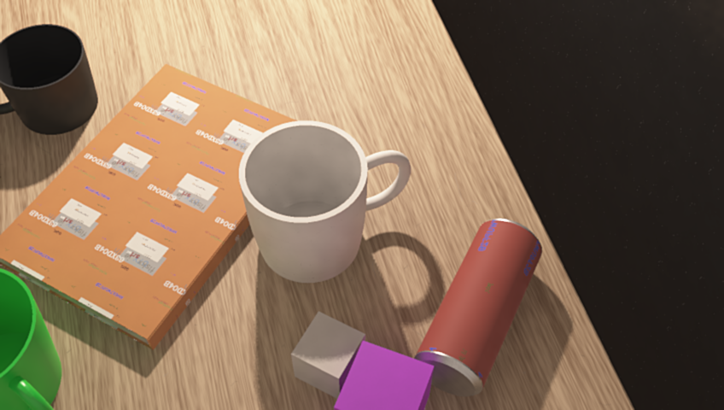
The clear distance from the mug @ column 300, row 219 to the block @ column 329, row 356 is 43 mm.
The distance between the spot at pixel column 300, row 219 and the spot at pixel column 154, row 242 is 150 mm.
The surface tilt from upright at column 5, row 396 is 5°.
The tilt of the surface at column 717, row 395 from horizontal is 90°.
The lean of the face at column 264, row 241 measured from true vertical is 3°.
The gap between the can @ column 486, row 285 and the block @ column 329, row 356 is 38 mm.
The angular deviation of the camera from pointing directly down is 35°.
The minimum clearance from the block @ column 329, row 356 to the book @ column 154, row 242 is 105 mm.
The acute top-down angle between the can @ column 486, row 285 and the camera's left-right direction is 63°.
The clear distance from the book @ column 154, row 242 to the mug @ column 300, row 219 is 8 mm.
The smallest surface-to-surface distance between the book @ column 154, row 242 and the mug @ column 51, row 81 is 31 mm.
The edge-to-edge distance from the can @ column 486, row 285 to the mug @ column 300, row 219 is 68 mm.
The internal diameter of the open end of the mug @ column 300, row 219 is 86 mm.
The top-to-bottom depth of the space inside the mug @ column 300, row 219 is 93 mm.
